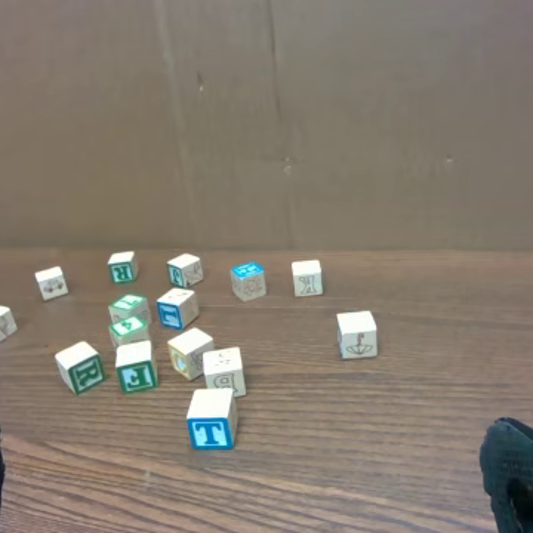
In the left-right direction, how far is the pale cube near (354, 323) from the fingers? No need to be exact. Answer: 8 cm right
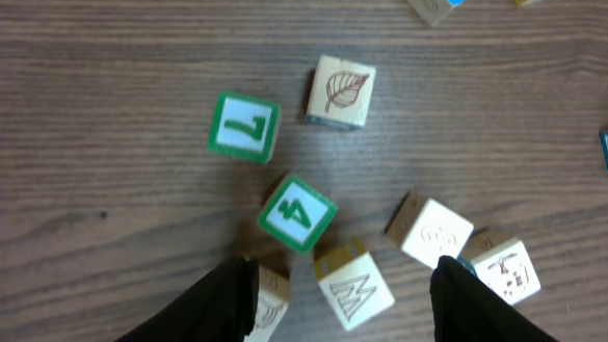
In the left-right direction, how far is the cube near (351, 284) from the fingers? No need to be exact. Answer: 1 cm right
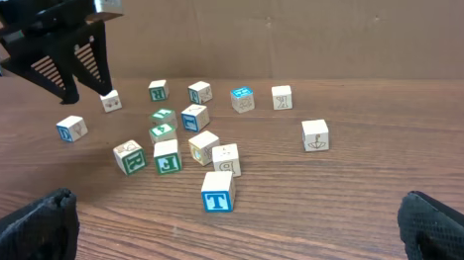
In the left-right direction, how far is the pale cube near (313, 128) from the fingers? No need to be exact. Answer: 8 cm right
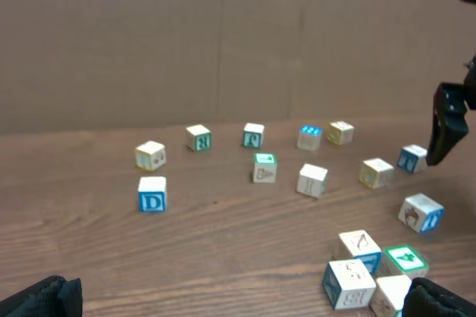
In the left-right direction, how far is the white-and-blue cube near (152, 185) from the fingers? No need to be exact. Answer: 9 cm left
